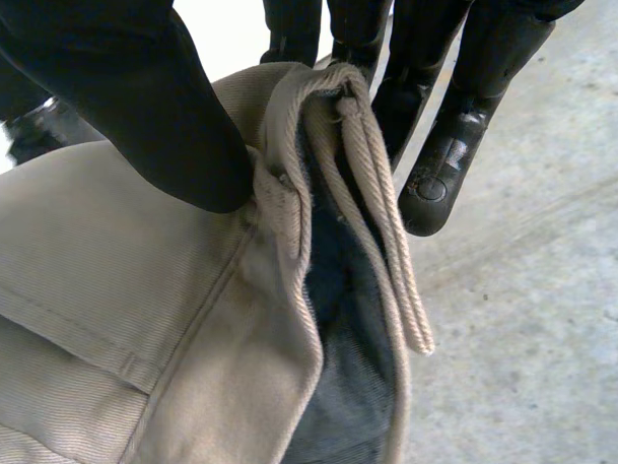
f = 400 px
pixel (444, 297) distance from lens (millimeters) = 707
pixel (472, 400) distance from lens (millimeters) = 646
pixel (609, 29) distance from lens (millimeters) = 736
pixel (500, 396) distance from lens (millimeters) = 634
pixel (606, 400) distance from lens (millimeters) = 586
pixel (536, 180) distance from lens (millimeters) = 706
